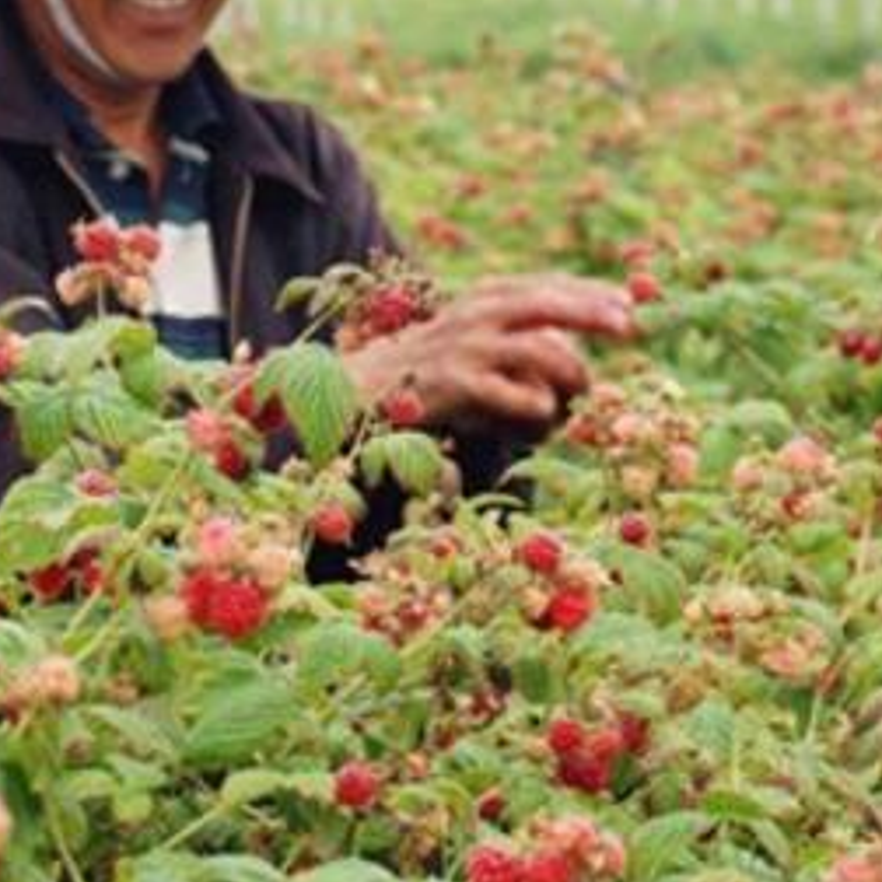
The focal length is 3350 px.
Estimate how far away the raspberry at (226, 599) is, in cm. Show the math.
Endpoints: (180, 597), (272, 597)
Physical size: about 5.5 cm
Size in the image = 272 - 180 = 92 px
Distance = focal length * physical size / size in the image = 3350 * 5.5 / 92 = 200.3 cm
